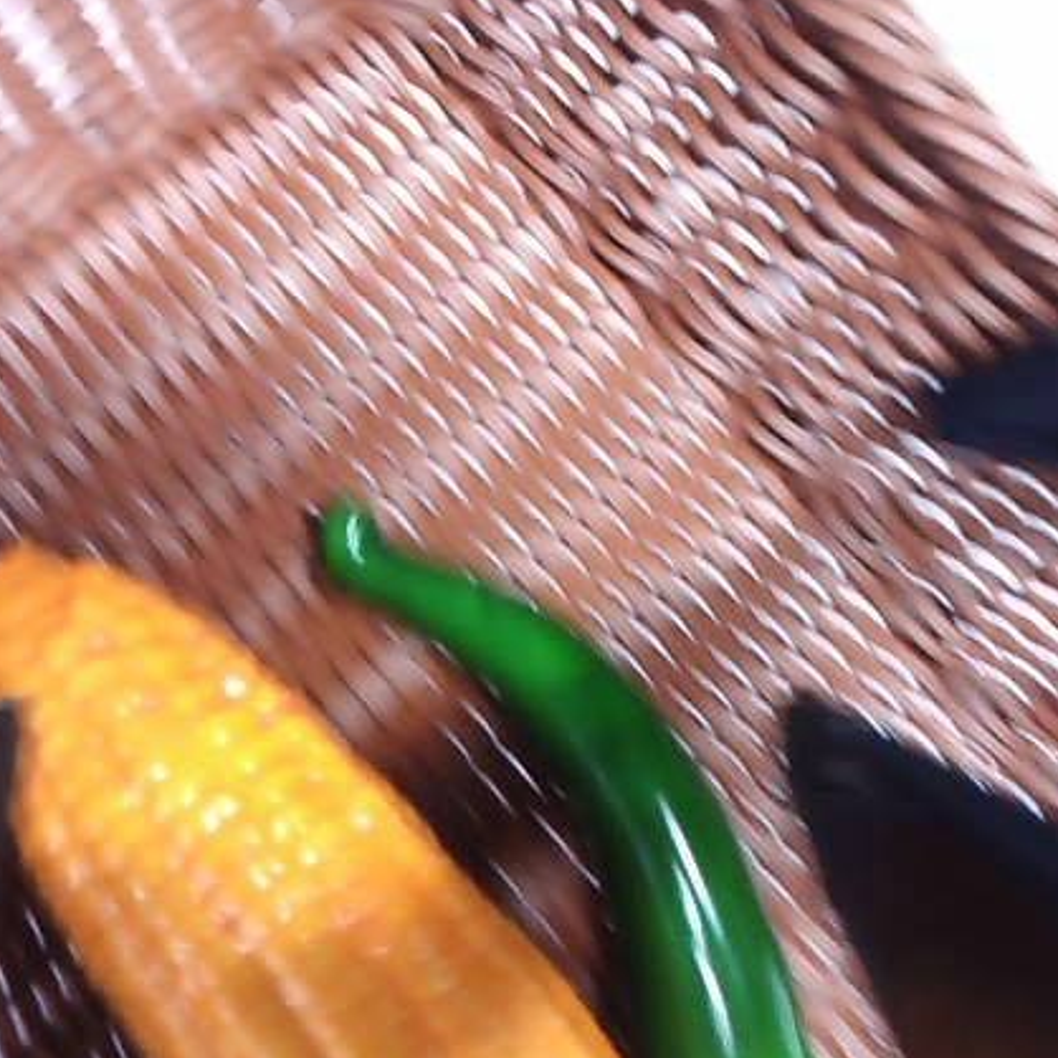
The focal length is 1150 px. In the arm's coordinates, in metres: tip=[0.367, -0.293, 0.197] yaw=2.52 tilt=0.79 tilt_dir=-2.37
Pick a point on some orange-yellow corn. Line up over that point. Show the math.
Orange-yellow corn: at (264, 877)
Spot straight below the gripper: (393, 800)
Gap right in the image ~ -0.015 m
Gap up in the image ~ -0.010 m
Image right, in the arm's axes = (cos(yaw), sin(yaw)) = (cos(2.52), sin(2.52)) = (-0.813, 0.582)
Image up, in the arm's axes = (-sin(yaw), cos(yaw)) = (-0.582, -0.813)
Move = gap right * image right + gap up * image up = -0.015 * (-0.813, 0.582) + (-0.010) * (-0.582, -0.813) = (0.018, -0.001) m
New position = tip + move = (0.367, -0.293) + (0.018, -0.001) = (0.385, -0.294) m
Distance to move = sqrt(0.018**2 + (-0.001)**2) = 0.018 m
Lined up before moving (within 0.02 m)? 0.018 < 0.02, so yes
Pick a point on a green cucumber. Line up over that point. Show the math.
Green cucumber: at (628, 763)
Spot straight below the gripper: (393, 800)
Gap right in the image ~ 0.043 m
Gap up in the image ~ 0.012 m
Image right, in the arm's axes = (cos(yaw), sin(yaw)) = (cos(2.52), sin(2.52)) = (-0.813, 0.582)
Image up, in the arm's axes = (-sin(yaw), cos(yaw)) = (-0.582, -0.813)
Move = gap right * image right + gap up * image up = 0.043 * (-0.813, 0.582) + 0.012 * (-0.582, -0.813) = (-0.042, 0.015) m
New position = tip + move = (0.367, -0.293) + (-0.042, 0.015) = (0.325, -0.278) m
Distance to move = sqrt((-0.042)**2 + 0.015**2) = 0.045 m
Lined up before moving (within 0.02 m)? 0.045 >= 0.02, so no
